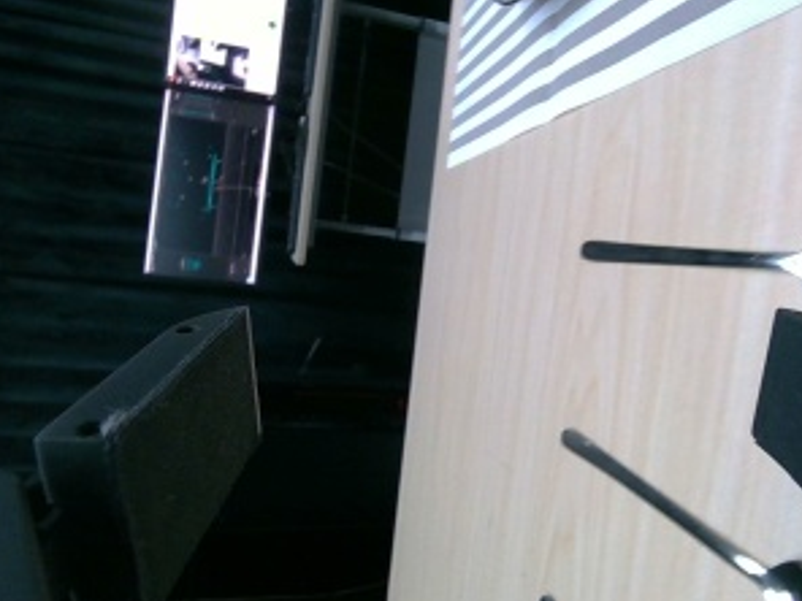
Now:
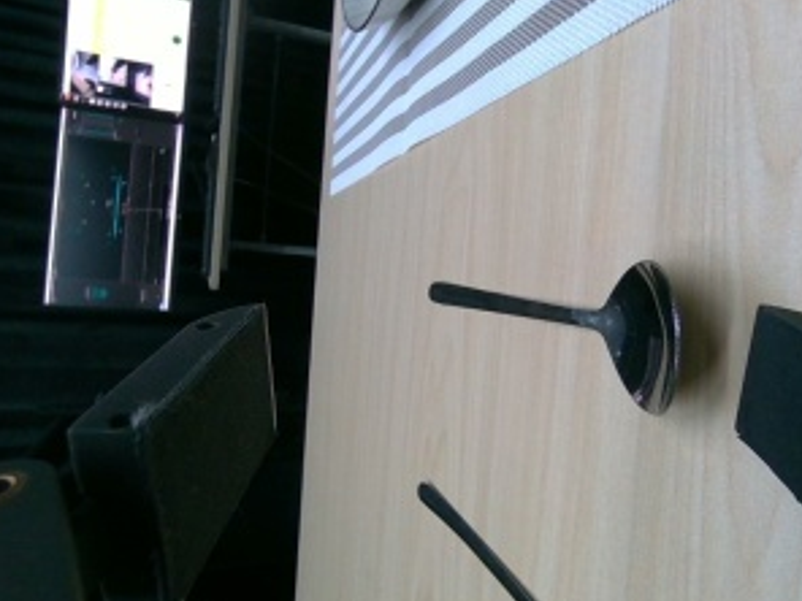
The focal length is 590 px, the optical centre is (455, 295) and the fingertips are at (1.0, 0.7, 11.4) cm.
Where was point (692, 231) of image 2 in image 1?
out of view
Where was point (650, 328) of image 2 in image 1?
out of view
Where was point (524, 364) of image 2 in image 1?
[699, 310]
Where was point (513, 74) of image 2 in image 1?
[695, 38]
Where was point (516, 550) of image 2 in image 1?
[682, 484]
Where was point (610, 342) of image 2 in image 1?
out of view
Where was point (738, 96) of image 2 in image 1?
out of view
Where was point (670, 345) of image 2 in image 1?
out of view
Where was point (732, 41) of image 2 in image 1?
out of view
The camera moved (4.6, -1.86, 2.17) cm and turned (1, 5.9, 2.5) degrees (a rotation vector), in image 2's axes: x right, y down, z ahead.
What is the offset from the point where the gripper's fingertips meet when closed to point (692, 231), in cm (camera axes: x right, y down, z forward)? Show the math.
Same point in image 1: out of view, so can't triangulate
Depth: about 14.4 cm
Right of the camera = (x - centre x) * depth / focal length = (692 - 455) * 14.4 / 590 = 5.8 cm
Down from the camera = (y - centre y) * depth / focal length = (231 - 295) * 14.4 / 590 = -1.6 cm
Offset = (right, down, depth) - fingertips = (5.8, -1.6, 14.4) - (1.0, 0.7, 11.4) = (4.8, -2.3, 3.0) cm
Would closing now pinch that exact spot? no
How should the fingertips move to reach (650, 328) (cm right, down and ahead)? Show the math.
Same point in image 1: out of view, so can't triangulate
Depth: about 13.8 cm
Right of the camera = (x - centre x) * depth / focal length = (650 - 455) * 13.8 / 590 = 4.6 cm
Down from the camera = (y - centre y) * depth / focal length = (328 - 295) * 13.8 / 590 = 0.8 cm
Offset = (right, down, depth) - fingertips = (4.6, 0.8, 13.8) - (1.0, 0.7, 11.4) = (3.6, 0.1, 2.4) cm
Would closing now pinch that exact spot? no
